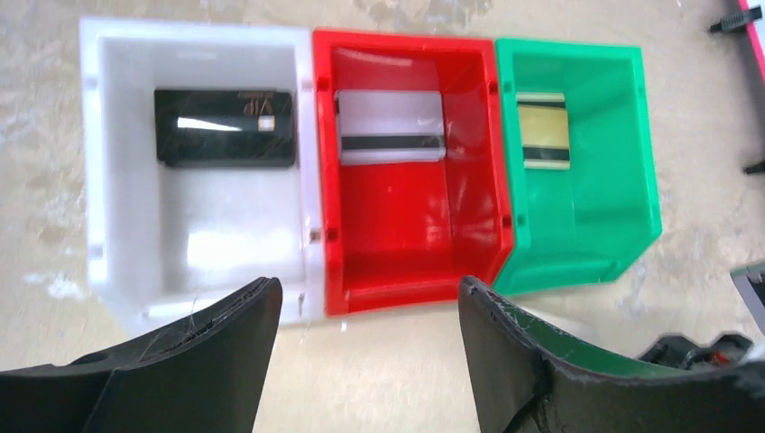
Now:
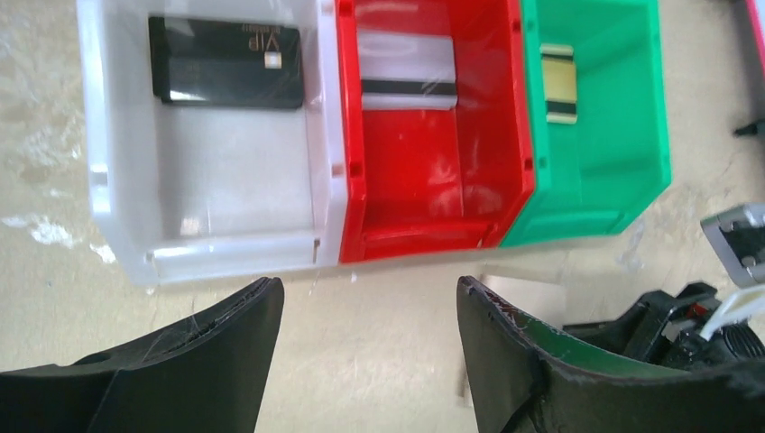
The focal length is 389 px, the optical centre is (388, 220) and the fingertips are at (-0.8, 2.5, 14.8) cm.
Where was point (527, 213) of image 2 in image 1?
[510, 266]
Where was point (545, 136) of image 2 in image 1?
[524, 194]
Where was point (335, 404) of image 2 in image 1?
out of view
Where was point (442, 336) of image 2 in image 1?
[432, 383]
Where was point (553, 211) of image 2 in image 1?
[542, 260]
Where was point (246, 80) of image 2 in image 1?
[241, 143]
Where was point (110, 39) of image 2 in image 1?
[110, 112]
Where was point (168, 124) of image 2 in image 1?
[171, 186]
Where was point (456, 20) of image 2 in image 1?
[443, 76]
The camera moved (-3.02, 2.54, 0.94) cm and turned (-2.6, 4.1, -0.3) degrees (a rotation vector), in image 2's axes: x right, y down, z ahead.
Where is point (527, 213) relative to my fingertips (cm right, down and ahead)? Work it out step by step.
In image 1: (510, 266)
Lens distortion: small
Corrected for the turn = (510, 266) rotated by (2.6, -4.1, 0.3) degrees = (479, 248)
Disparity in x = 479 − 527 = -48 px
Pixels from centre = 479 − 388 = 91 px
Depth = (focal length × move right − pixels from centre × move ahead) / disparity = (389 × (-3.02) − 91 × 0.94) / (-48) = (-1174.78 − 85.54) / (-48) = -1260.32 / (-48) = 26.3 cm
Right of the camera = (x − centre x) × depth / focal length = (527 − 388) × 26.3 / 389 = 9.4 cm
Down from the camera = (y − centre y) × depth / focal length = (213 − 220) × 26.3 / 389 = -0.5 cm
From the fingertips = (right, down, depth) − fingertips = (9.4, -0.5, 26.3) − (-0.8, 2.5, 14.8) = (10.2, -3.0, 11.5) cm
Is that point where the fingertips would close? no
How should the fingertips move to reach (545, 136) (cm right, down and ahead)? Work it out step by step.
In image 1: (524, 194)
Lens distortion: small
Corrected for the turn = (524, 194) rotated by (2.6, -4.1, 0.3) degrees = (494, 178)
Disparity in x = 494 − 545 = -51 px
Pixels from centre = 494 − 388 = 106 px
Depth = (focal length × move right − pixels from centre × move ahead) / disparity = (389 × (-3.02) − 106 × 0.94) / (-51) = (-1174.78 − 99.64) / (-51) = -1274.42 / (-51) = 25.0 cm
Right of the camera = (x − centre x) × depth / focal length = (545 − 388) × 25.0 / 389 = 10.1 cm
Down from the camera = (y − centre y) × depth / focal length = (136 − 220) × 25.0 / 389 = -5.4 cm
From the fingertips = (right, down, depth) − fingertips = (10.1, -5.4, 25.0) − (-0.8, 2.5, 14.8) = (10.9, -7.9, 10.2) cm
Is that point where the fingertips would close? no
